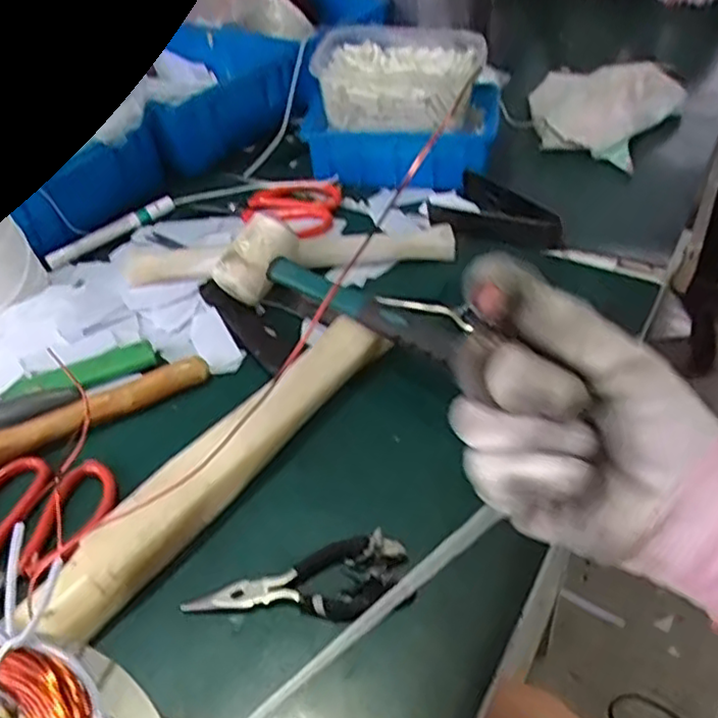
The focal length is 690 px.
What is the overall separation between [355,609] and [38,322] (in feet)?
1.199

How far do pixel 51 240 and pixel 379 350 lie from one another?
35.6cm

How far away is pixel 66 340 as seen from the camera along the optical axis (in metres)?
0.559

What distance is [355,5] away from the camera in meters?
0.836

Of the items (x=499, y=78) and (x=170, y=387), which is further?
(x=499, y=78)

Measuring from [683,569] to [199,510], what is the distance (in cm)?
28.0

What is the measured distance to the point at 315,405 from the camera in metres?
0.485

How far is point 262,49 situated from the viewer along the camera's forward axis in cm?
81.0

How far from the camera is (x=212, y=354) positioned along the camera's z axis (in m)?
0.552

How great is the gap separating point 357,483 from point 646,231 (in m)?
0.363

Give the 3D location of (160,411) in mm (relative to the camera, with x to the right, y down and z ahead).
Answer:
(-152, 40, 529)

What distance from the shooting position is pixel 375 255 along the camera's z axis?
2.042 feet

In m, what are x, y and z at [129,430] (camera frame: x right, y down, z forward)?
(-0.173, 0.054, 0.520)

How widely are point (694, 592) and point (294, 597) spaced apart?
220mm

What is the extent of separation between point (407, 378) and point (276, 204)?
272 mm

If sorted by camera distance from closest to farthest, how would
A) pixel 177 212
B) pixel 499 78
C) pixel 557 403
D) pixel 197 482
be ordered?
pixel 557 403 → pixel 197 482 → pixel 177 212 → pixel 499 78

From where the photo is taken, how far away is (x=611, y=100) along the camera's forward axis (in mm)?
693

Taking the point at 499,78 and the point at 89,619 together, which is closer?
the point at 89,619

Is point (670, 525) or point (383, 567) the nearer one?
point (670, 525)

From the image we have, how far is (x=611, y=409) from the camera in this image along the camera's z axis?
240 mm

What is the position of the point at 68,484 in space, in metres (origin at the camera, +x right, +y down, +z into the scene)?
(-0.192, 0.084, 0.458)

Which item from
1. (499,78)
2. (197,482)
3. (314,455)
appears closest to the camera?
(197,482)

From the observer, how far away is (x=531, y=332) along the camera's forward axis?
0.248 meters
